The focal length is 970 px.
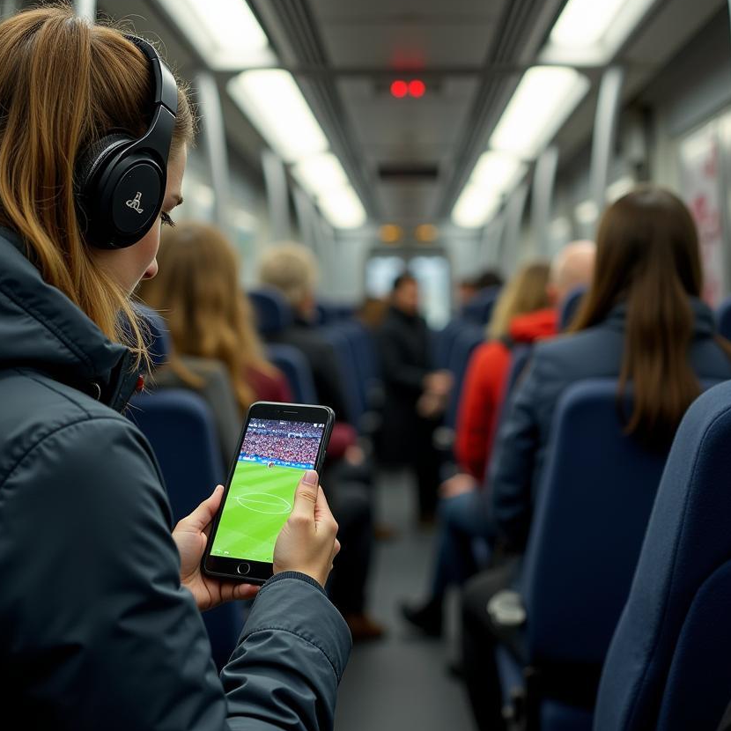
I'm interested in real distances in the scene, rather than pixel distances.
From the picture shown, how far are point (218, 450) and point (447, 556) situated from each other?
5.85ft

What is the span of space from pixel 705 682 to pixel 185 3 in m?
3.45

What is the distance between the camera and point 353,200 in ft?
40.8

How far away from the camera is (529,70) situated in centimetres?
514

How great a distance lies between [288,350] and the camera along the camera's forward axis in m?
3.83

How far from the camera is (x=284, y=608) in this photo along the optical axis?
40.8 inches

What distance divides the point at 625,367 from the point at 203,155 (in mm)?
5780

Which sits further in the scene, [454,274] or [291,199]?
[454,274]

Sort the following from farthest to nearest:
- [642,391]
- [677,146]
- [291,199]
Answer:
[291,199], [677,146], [642,391]

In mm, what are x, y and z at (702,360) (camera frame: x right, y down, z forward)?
(740, -11, 2151)

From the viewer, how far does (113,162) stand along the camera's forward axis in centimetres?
99

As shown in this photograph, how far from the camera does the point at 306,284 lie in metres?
5.06

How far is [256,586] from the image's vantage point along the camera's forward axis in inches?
49.1

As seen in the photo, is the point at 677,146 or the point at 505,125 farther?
the point at 505,125

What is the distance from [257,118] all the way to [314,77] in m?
1.41

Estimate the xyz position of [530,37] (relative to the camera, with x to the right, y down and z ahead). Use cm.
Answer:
(80, -159, 473)

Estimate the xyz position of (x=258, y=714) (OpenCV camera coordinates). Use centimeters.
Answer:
(-11, 34, 95)

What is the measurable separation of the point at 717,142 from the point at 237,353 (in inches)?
117

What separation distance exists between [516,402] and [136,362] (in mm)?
1607

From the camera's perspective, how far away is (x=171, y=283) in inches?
110

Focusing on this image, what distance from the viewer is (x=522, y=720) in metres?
2.22

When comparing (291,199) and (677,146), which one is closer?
(677,146)

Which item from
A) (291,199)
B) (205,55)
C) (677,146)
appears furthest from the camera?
(291,199)
